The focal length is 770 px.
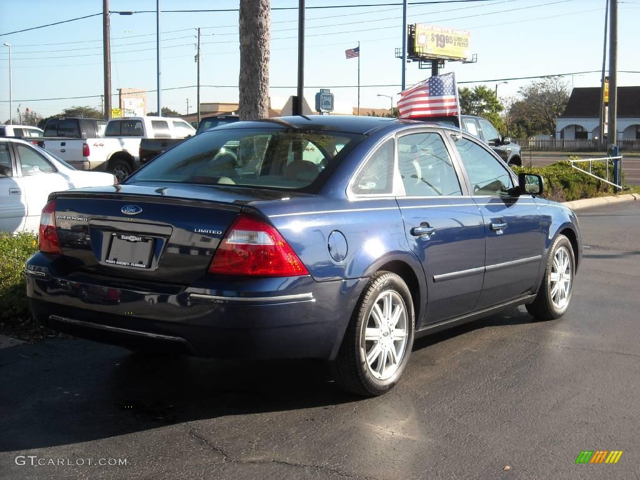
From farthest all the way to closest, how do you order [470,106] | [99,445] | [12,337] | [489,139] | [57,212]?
1. [470,106]
2. [489,139]
3. [12,337]
4. [57,212]
5. [99,445]

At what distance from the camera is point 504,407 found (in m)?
4.45

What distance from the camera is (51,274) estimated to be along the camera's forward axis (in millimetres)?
4359

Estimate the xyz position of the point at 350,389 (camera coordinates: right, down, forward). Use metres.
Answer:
(0.18, 0.86, 4.47)

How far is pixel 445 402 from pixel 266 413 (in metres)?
1.05

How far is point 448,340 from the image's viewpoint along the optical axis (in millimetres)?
5977

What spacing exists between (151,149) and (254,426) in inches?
692

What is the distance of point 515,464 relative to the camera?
3.67m

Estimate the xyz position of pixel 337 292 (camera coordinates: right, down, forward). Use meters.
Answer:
(0.09, 0.28, 4.14)

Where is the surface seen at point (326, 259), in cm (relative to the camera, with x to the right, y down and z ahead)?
(3, 10, 411)

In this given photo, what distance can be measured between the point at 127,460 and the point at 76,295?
3.39ft

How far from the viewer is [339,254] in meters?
4.19

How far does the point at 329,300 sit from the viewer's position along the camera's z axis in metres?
4.11

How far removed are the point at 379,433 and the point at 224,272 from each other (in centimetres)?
117

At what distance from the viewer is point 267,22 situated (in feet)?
34.4

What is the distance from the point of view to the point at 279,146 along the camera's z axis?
500 centimetres

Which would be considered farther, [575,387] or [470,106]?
[470,106]

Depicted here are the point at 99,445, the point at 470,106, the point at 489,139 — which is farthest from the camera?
the point at 470,106

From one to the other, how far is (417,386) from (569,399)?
0.91 meters

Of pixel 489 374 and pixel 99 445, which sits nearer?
pixel 99 445

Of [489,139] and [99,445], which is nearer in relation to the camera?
[99,445]

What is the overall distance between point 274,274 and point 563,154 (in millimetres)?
53186

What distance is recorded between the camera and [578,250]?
22.9 ft
